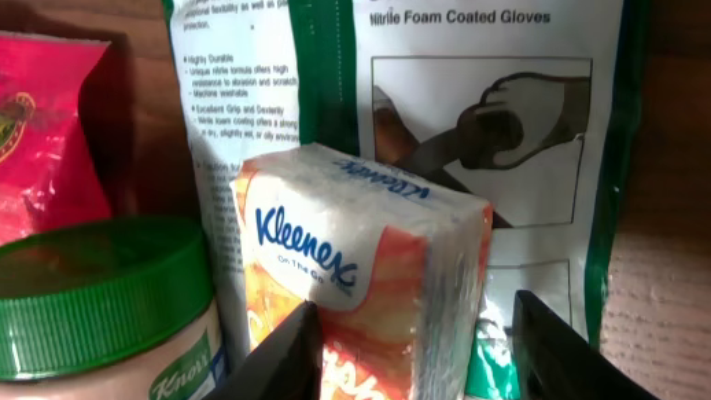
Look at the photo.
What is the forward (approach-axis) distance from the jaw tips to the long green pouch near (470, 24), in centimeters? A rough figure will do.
3 centimeters
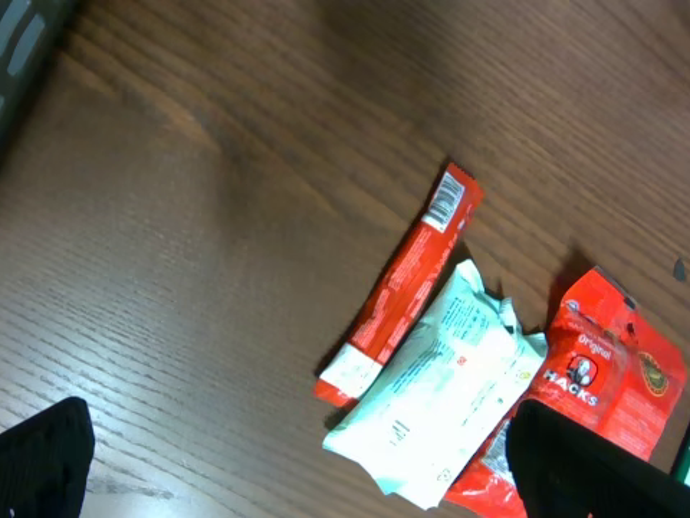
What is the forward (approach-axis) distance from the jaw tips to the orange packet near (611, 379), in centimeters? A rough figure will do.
14 centimeters
